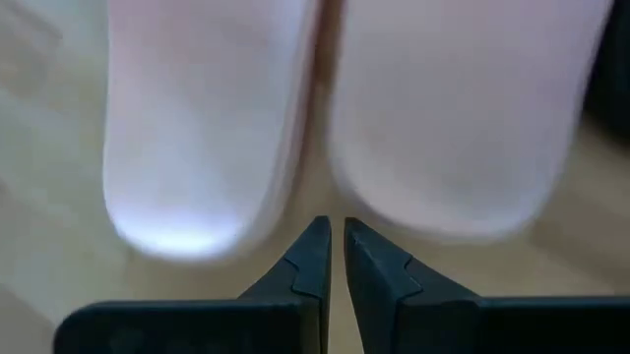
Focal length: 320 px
1. Can you tell how far the spot at (334, 77) is from the camera?
130 mm.
2. Can you tell how far the spot at (352, 120) is from the camera?
125 mm.
3. Can you tell how far the spot at (323, 46) is from the camera?
132 mm.
4. Can you tell how far the spot at (192, 163) is from the camera?
125 mm.
5. Can you tell how far the spot at (137, 73) is from the camera?
127 mm.
6. Can you tell how far the spot at (491, 167) is from the camera?
116 mm.
